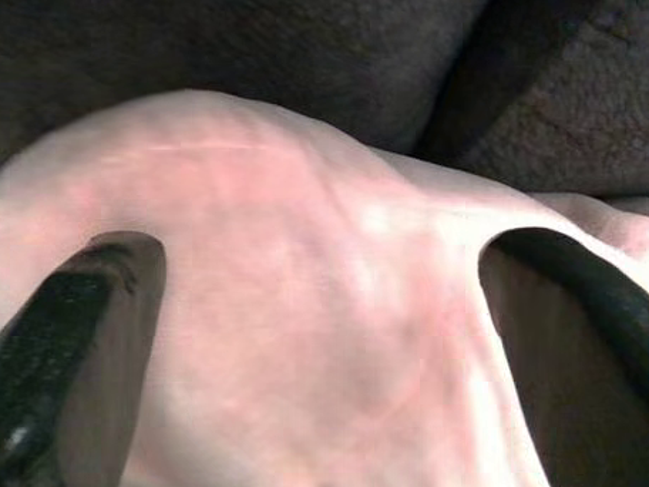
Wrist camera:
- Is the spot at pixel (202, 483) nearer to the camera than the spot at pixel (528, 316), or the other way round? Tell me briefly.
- The spot at pixel (528, 316), I think.
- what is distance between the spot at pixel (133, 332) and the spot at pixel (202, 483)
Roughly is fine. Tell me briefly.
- Just about 60mm.
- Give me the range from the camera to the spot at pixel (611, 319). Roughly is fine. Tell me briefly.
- 72mm from the camera.
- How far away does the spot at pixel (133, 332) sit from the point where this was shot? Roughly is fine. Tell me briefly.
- That's 82mm.
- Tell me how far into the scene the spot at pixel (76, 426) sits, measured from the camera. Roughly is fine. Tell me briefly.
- 61mm, roughly.
